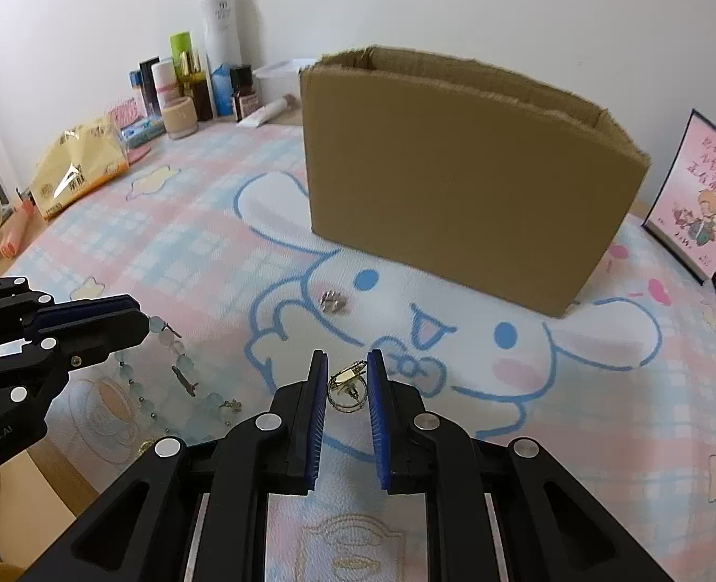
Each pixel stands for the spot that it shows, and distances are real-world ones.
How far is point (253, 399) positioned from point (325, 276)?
8.8cm

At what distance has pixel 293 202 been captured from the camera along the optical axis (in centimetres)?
25.2

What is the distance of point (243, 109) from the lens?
37.3 centimetres

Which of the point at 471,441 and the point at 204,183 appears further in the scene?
the point at 204,183

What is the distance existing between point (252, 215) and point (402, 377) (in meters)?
0.167

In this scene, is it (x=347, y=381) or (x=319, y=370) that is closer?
(x=319, y=370)

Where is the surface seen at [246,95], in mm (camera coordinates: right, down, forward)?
(-148, -262, 366)

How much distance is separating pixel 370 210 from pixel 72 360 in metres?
0.168

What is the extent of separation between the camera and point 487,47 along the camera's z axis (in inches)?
11.23

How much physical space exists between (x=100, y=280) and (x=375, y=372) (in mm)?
222

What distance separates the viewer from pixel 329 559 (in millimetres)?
101

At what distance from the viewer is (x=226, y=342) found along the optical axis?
0.169m

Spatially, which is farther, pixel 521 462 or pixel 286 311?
pixel 286 311

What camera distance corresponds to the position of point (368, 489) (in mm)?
122

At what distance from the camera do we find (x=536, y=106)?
17.1 centimetres

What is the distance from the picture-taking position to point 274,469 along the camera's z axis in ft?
0.220

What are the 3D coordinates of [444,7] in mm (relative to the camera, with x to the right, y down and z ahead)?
(105, -328, 266)

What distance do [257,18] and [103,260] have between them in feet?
1.291

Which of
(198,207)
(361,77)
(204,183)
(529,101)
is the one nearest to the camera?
(361,77)

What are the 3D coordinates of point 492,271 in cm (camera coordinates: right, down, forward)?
(7.7, -1.1, 17.8)

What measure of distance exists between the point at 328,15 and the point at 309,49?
59mm

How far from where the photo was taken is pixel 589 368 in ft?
0.520

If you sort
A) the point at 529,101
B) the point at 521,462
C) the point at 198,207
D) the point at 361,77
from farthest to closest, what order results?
the point at 198,207
the point at 529,101
the point at 361,77
the point at 521,462
